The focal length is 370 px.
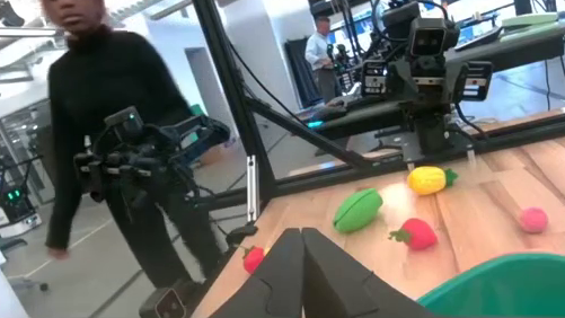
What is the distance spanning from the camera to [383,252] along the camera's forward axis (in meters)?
0.48

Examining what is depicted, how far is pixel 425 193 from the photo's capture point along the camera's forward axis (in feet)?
1.93

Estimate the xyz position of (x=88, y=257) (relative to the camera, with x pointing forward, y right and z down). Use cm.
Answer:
(341.4, -188.4, 95.8)

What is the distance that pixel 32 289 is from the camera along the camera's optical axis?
3.06 meters

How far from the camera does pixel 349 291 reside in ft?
0.22

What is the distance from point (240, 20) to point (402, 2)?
446.1 cm

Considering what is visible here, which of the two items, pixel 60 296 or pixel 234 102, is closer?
pixel 234 102

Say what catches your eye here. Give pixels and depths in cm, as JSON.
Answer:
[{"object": "person", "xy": [91, 79], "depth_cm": 104.4}]

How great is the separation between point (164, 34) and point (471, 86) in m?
5.08

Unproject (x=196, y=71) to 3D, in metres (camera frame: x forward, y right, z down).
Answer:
(5.248, -1.232, -1.247)

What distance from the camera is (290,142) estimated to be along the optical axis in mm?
893

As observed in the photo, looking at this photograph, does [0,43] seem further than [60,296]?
Yes

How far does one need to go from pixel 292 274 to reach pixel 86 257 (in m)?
3.97

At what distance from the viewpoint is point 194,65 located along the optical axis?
17.184ft

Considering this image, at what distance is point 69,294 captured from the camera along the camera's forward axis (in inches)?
106.90

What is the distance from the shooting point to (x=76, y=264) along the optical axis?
10.951 ft

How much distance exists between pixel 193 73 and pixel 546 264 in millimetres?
5353

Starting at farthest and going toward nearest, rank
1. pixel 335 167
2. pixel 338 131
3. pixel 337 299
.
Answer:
1. pixel 338 131
2. pixel 335 167
3. pixel 337 299
